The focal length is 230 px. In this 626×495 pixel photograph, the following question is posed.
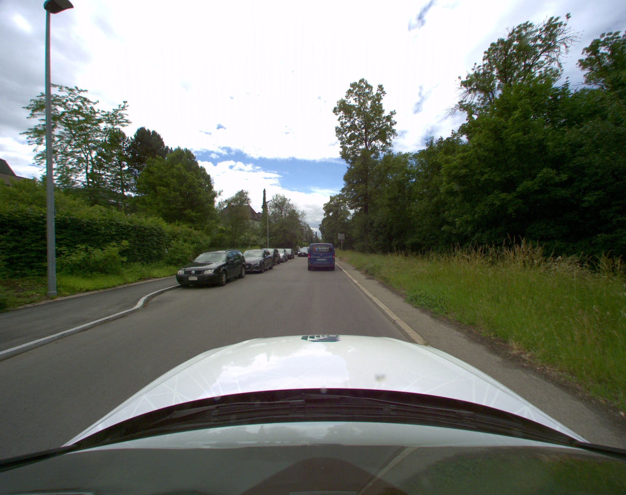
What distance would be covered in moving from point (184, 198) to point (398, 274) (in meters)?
23.4

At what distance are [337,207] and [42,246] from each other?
53828mm

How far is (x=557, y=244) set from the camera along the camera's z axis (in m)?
9.35

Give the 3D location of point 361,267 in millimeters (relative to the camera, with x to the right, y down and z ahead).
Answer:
(2971, 1448, 15894)

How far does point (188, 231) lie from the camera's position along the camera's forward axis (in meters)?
14.6

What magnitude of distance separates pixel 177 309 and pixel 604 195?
47.1ft

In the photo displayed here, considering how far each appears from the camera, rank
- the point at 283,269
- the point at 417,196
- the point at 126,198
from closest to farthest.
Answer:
the point at 283,269, the point at 417,196, the point at 126,198

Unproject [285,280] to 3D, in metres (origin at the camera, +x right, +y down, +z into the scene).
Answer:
(-1.51, 1.59, 10.94)

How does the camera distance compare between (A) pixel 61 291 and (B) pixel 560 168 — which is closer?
(A) pixel 61 291

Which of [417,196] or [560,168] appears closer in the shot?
[560,168]

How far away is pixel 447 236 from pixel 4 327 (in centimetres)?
2236

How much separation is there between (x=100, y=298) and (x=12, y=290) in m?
1.64

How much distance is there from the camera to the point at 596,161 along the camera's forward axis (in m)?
7.38

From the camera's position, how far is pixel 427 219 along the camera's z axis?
1863 centimetres

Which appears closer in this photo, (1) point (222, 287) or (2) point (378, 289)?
(2) point (378, 289)

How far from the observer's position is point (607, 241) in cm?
868

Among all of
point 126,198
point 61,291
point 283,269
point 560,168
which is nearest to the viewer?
point 61,291

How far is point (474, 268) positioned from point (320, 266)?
9835 millimetres

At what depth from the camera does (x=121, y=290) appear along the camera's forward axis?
8041 millimetres

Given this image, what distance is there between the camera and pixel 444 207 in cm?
1861

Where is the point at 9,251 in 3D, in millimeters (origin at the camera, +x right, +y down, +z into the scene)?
(-9136, 140, 6938)

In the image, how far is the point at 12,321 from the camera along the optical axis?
15.3 feet

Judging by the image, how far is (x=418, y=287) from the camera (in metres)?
6.79
